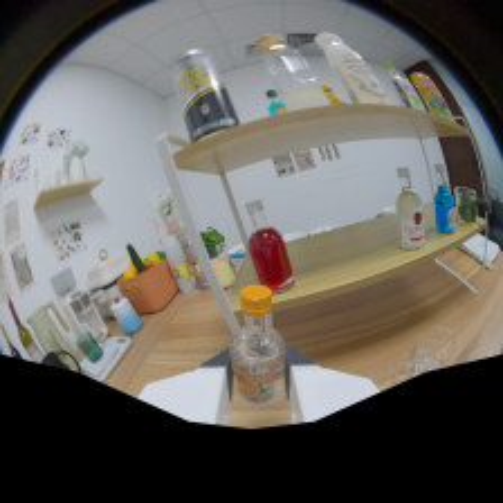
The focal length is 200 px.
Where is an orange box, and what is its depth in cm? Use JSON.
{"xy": [149, 293], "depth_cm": 58.4}
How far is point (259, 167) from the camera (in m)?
1.843
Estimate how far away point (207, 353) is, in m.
0.365
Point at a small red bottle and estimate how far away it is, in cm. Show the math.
Pixel: (268, 248)
Edge pixels: (252, 202), (281, 290)
Apparent size = √((281 - 252)² + (290 - 202)²) = 93 px
Actual size ≈ 9.6 cm
Distance = focal length × actual size / apparent size = 200 × 9.6 / 93 = 20.6 cm
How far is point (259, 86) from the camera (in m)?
1.535
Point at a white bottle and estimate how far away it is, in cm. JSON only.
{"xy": [409, 205], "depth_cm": 16.1}
